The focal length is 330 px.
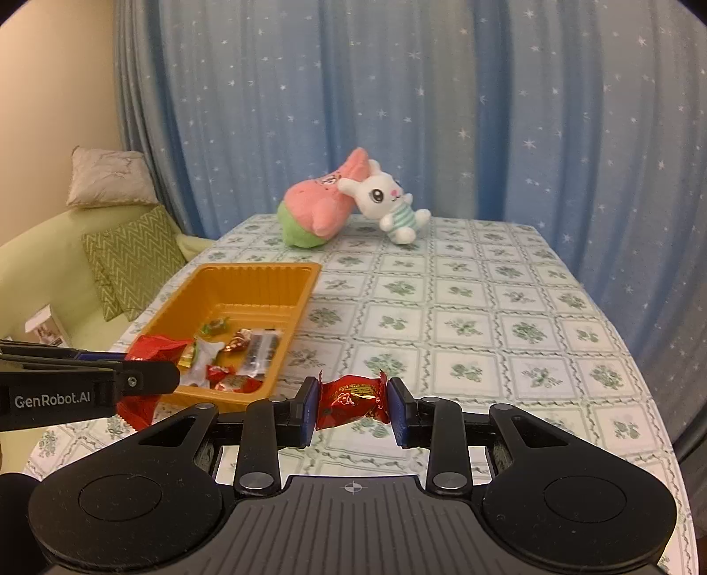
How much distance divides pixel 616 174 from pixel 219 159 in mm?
1386

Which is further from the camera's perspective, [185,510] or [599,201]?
[599,201]

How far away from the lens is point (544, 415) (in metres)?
0.309

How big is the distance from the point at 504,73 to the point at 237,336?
2.863ft

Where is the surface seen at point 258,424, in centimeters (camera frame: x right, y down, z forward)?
(-2.5, 3.1, 8.0)

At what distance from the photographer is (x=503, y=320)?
1.493 feet

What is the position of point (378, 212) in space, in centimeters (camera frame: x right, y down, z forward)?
(5.1, -18.6, 64.0)

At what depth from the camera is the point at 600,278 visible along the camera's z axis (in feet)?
2.532

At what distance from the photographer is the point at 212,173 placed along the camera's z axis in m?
1.238

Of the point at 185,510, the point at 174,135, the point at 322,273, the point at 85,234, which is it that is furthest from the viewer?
the point at 174,135

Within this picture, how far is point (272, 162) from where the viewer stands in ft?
3.422

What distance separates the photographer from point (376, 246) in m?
0.682

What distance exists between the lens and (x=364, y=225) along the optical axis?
31.25 inches

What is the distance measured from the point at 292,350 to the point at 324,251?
0.979ft

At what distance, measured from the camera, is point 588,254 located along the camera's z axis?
30.24 inches

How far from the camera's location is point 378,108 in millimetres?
811

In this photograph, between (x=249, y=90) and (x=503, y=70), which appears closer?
(x=503, y=70)

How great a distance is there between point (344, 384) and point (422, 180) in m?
0.875

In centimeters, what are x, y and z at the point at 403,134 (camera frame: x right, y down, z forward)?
(14.2, -48.5, 83.7)

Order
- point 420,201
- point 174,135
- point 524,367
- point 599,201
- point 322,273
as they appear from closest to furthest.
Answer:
point 524,367 → point 322,273 → point 599,201 → point 420,201 → point 174,135

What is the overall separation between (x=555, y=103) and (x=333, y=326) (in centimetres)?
75.4

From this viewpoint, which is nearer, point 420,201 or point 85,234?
point 420,201

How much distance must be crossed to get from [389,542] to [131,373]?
0.152 metres
